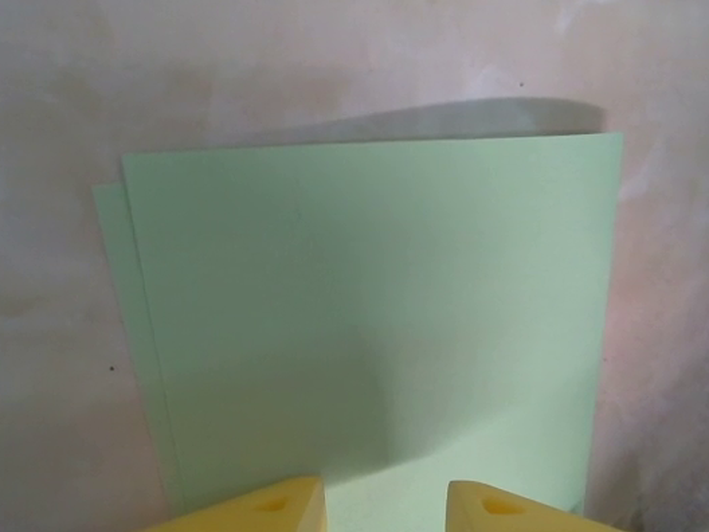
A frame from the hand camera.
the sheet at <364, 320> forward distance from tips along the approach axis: 11 mm
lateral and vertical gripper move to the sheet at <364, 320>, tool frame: left 4 mm, then up 31 mm
